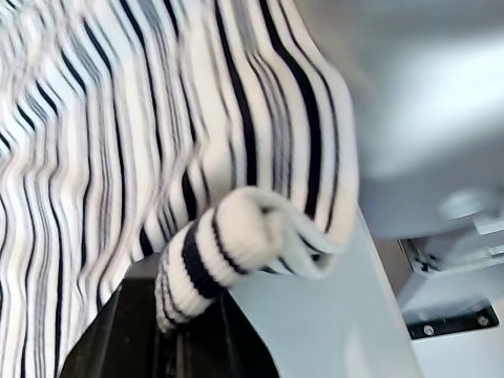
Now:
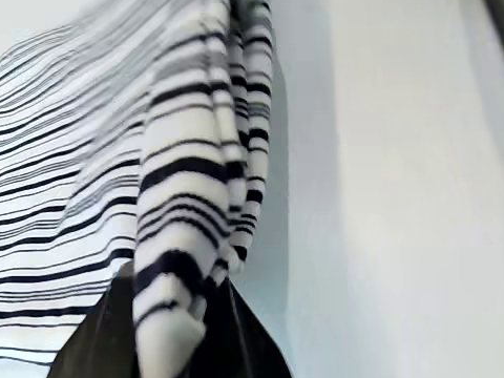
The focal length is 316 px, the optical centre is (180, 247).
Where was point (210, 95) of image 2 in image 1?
moved
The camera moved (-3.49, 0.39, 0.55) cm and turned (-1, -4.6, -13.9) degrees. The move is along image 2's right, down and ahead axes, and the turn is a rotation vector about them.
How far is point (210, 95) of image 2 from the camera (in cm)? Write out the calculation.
Same point in image 1: it moved, so can't triangulate
Estimated depth: about 7.9 cm
